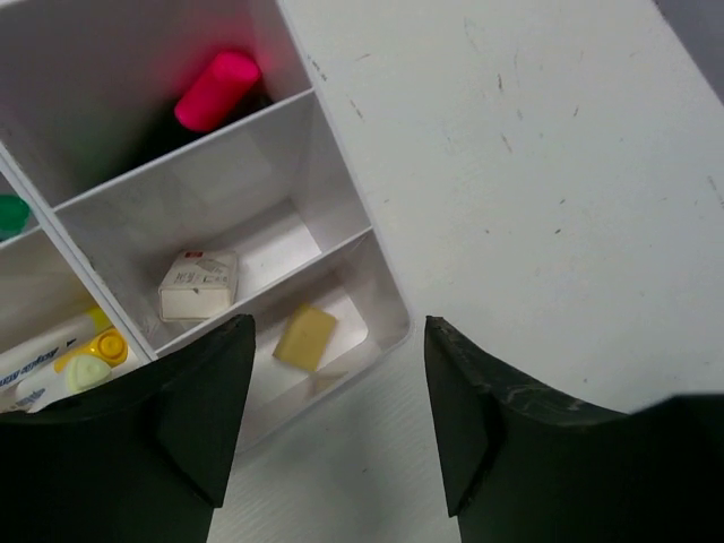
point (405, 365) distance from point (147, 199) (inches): 7
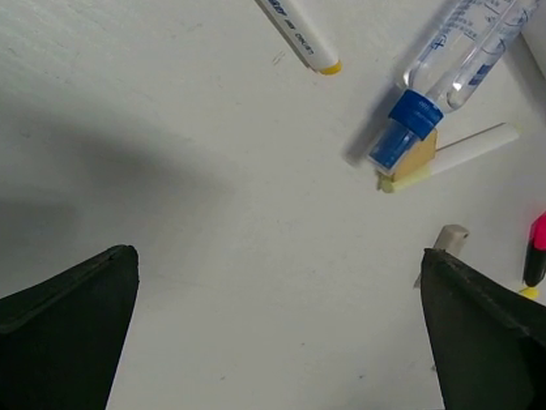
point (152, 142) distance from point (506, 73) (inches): 9
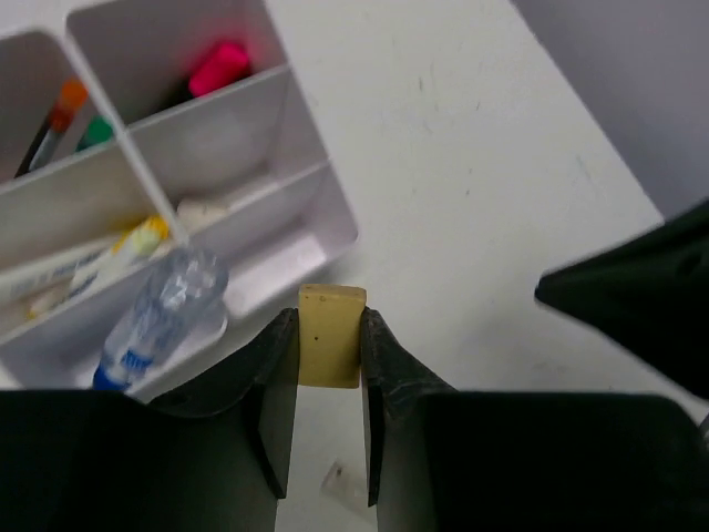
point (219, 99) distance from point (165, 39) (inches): 2
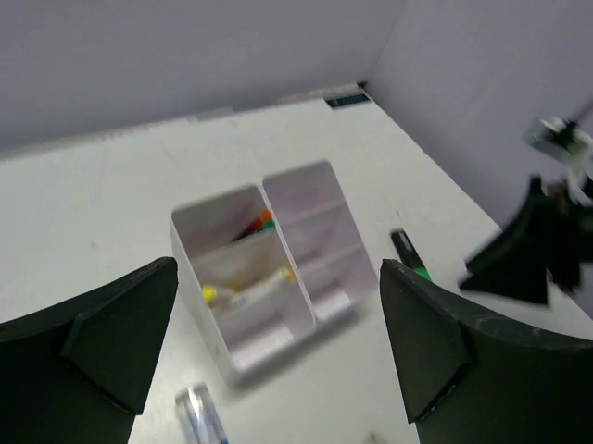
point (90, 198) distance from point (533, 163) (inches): 27
